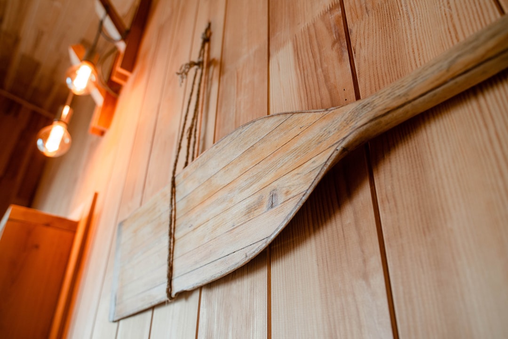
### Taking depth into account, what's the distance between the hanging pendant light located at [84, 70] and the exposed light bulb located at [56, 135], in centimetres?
17.1 centimetres

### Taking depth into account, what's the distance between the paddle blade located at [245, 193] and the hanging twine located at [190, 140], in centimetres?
19.2 centimetres

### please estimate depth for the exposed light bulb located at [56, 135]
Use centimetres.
108.0 centimetres

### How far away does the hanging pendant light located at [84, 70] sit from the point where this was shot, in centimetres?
108.3 centimetres

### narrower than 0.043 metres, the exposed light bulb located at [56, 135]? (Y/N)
N

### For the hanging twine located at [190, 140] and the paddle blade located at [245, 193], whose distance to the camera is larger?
the hanging twine

